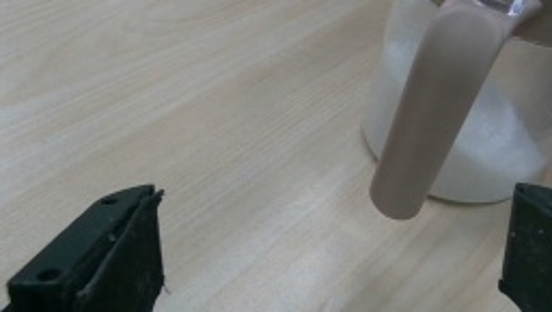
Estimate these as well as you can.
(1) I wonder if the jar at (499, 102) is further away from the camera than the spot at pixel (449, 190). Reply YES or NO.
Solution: NO
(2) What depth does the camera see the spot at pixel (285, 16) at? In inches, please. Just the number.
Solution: 10.7
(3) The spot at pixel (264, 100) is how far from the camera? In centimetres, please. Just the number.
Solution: 22.1
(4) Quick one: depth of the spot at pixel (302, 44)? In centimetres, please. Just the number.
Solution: 25.4
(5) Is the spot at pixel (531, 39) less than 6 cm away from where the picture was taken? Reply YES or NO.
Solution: NO
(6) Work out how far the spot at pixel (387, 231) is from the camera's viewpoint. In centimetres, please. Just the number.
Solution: 17.4
